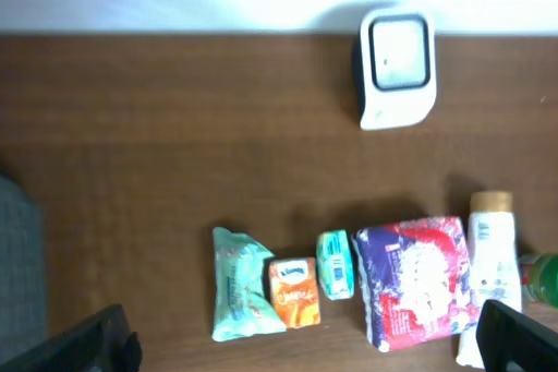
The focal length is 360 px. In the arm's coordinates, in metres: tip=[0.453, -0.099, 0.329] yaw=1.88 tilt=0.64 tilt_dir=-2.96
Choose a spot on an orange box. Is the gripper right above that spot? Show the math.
Orange box: pixel (291, 273)
Where the gripper would land: (278, 274)
Offset right in the picture ~ 0.015 m
Offset up in the picture ~ 0.001 m
Picture right, in the arm's axes = (cos(yaw), sin(yaw)) = (cos(1.88), sin(1.88)) = (-0.304, 0.953)
Picture up, in the arm's axes = (-sin(yaw), cos(yaw)) = (-0.953, -0.304)
Move = offset right * picture right + offset up * picture up = 0.015 * (-0.304, 0.953) + 0.001 * (-0.953, -0.304) = (-0.006, 0.014) m
Target = tip + move = (0.453, -0.099) + (-0.006, 0.014) = (0.447, -0.085) m
Distance to move = sqrt((-0.006)**2 + 0.014**2) = 0.015 m
Lined up (within 0.02 m)? 0.015 < 0.02, so yes
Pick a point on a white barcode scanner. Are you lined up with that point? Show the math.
White barcode scanner: pixel (393, 56)
Where the gripper would land: (278, 274)
Offset right in the picture ~ 0.127 m
Offset up in the picture ~ 0.250 m
Picture right, in the arm's axes = (cos(yaw), sin(yaw)) = (cos(1.88), sin(1.88)) = (-0.304, 0.953)
Picture up, in the arm's axes = (-sin(yaw), cos(yaw)) = (-0.953, -0.304)
Move = offset right * picture right + offset up * picture up = 0.127 * (-0.304, 0.953) + 0.250 * (-0.953, -0.304) = (-0.277, 0.045) m
Target = tip + move = (0.453, -0.099) + (-0.277, 0.045) = (0.176, -0.054) m
Distance to move = sqrt((-0.277)**2 + 0.045**2) = 0.281 m
Lined up (within 0.02 m)? 0.281 >= 0.02, so no
